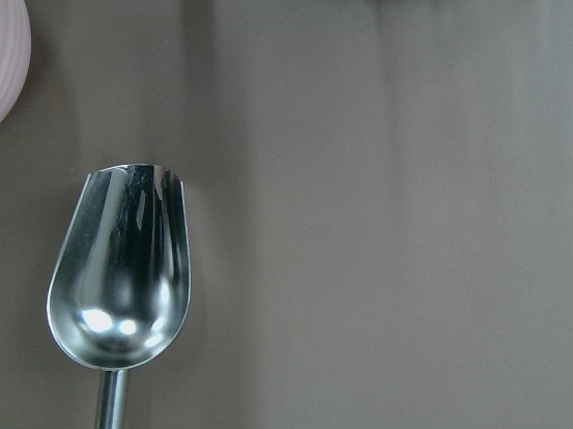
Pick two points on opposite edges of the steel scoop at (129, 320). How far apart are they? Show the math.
True size: about 9.1 cm
Edge pixels: (47, 296), (176, 335)
Size in the image = sqrt((176 - 47)^2 + (335 - 296)^2) = 135 px
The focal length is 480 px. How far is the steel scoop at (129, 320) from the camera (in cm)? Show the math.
Distance = focal length * true size / size in the image = 480 * 9.1 / 135 = 32.4 cm
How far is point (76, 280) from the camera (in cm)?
32.8
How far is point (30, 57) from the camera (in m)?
0.363
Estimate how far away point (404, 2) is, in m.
0.362
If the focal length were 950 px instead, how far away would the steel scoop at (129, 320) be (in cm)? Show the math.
Distance = focal length * true size / size in the image = 950 * 9.1 / 135 = 64.0 cm
